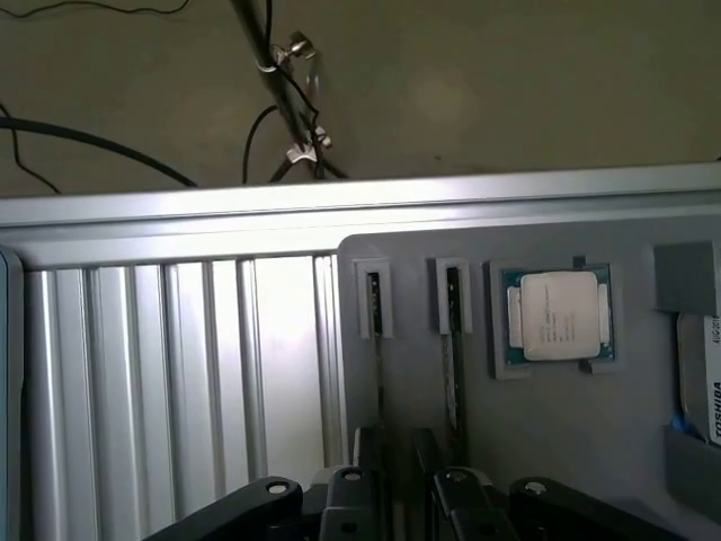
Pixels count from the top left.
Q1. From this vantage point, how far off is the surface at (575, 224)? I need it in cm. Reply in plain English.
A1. The surface at (575, 224) is at a depth of 22.4 cm.

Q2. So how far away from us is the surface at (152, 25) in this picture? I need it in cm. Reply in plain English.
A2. The surface at (152, 25) sits 106.6 cm from the camera.

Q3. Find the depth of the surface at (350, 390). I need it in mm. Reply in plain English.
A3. From where the picture was taken, the surface at (350, 390) is about 221 mm away.

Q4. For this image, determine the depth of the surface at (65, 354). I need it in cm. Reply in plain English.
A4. Measured from the camera, the surface at (65, 354) is 22.4 cm away.

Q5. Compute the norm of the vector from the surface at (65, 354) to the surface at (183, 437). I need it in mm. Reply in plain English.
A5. The 3D distance between the surface at (65, 354) and the surface at (183, 437) comes to 73 mm.

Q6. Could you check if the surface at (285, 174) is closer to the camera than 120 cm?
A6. Yes.

